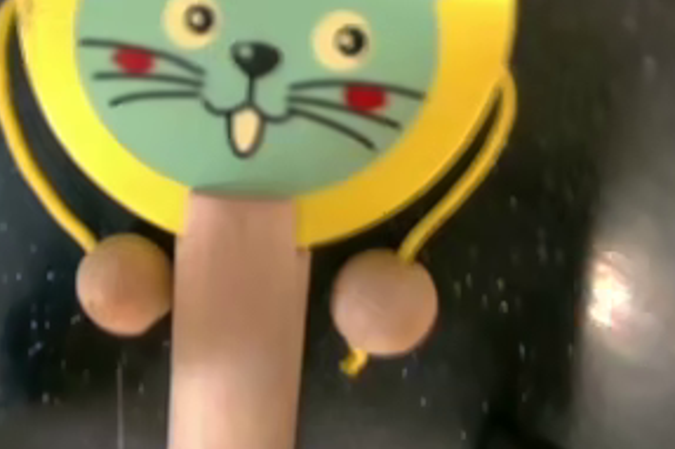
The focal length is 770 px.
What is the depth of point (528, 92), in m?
0.086
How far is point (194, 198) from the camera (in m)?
0.080
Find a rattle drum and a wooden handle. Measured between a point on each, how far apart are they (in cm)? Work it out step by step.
Rattle drum: pixel (259, 10), depth: about 7.5 cm
Wooden handle: pixel (224, 398), depth: about 8.3 cm
Offset across the image: about 4.0 cm
Depth offset = 8.3 - 7.5 = 0.8 cm
Total distance = sqrt(offset across the image^2 + depth offset^2) = sqrt(4.0^2 + 0.8^2) = 4.1 cm
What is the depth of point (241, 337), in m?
0.082
